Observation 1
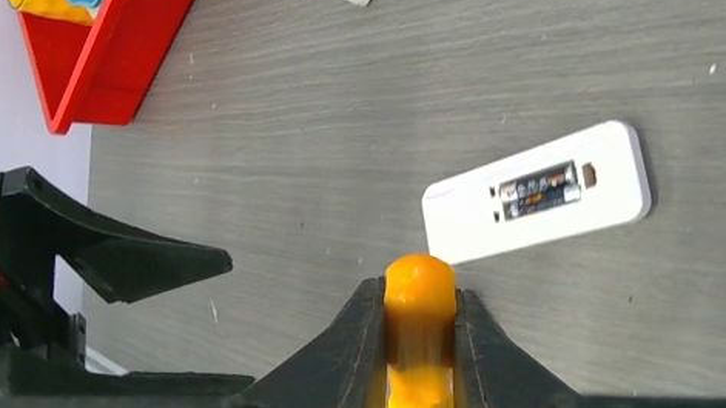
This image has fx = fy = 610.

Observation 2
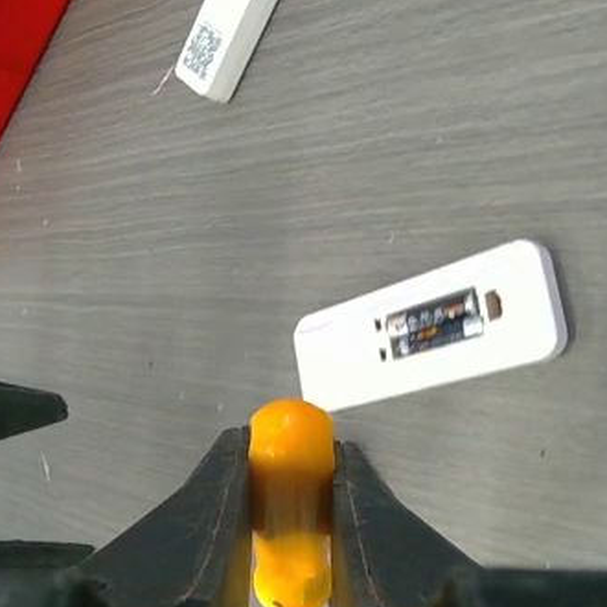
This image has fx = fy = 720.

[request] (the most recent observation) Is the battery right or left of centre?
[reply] Right.
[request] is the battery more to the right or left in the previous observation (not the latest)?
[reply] Right.
